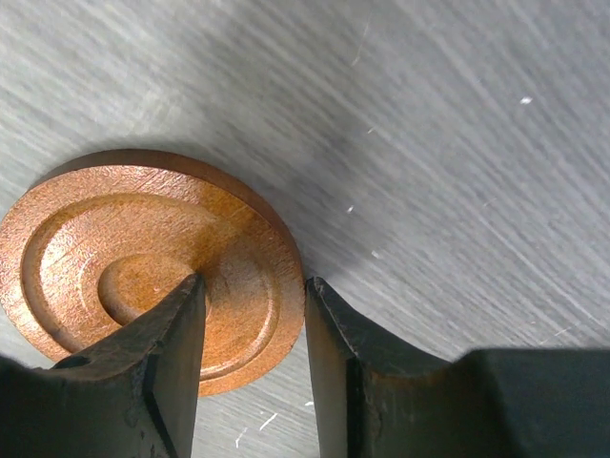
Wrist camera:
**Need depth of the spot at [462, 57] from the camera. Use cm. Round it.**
approx. 11 centimeters

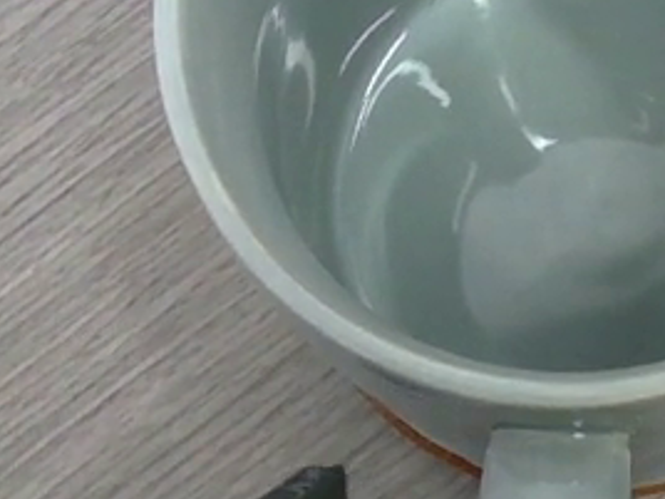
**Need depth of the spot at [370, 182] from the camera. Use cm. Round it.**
approx. 16 centimeters

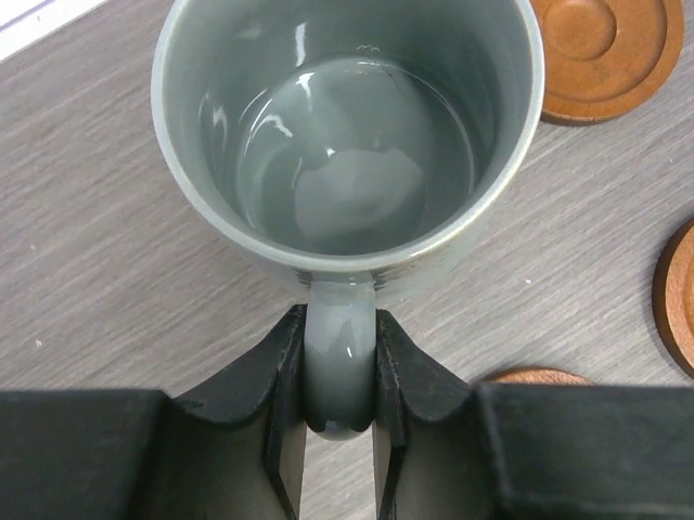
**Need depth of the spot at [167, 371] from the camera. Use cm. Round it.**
approx. 25 centimeters

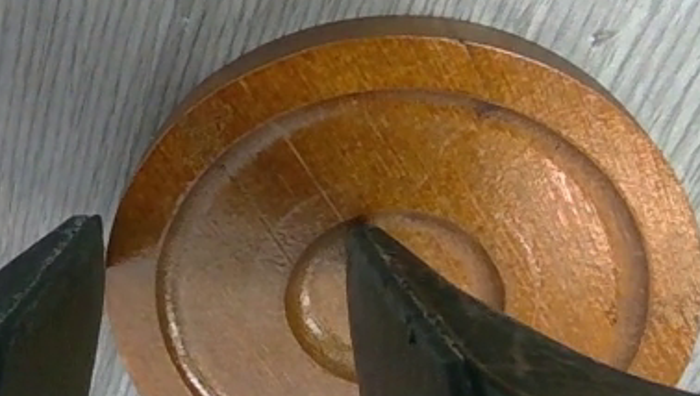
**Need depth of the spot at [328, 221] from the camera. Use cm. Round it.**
approx. 15 centimeters

